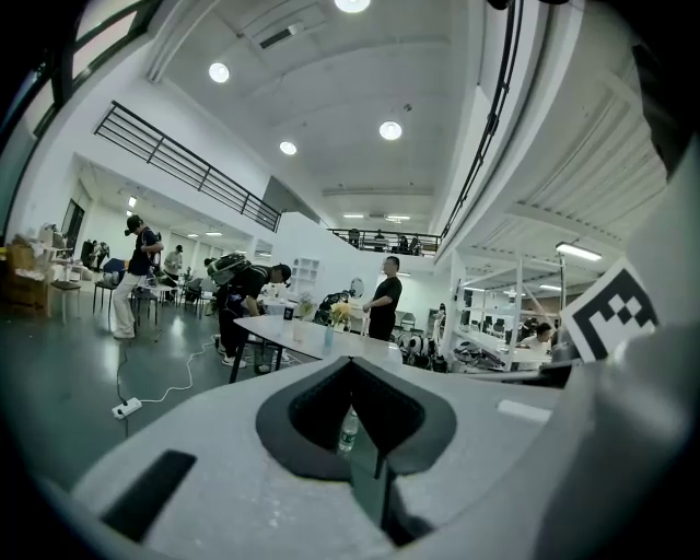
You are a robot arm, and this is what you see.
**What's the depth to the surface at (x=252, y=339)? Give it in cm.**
235.7

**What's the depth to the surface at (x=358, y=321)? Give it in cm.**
418.5

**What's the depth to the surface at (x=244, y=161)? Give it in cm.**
423.5

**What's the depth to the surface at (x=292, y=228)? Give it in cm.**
553.0

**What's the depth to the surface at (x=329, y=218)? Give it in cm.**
898.6

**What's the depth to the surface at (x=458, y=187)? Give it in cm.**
433.6

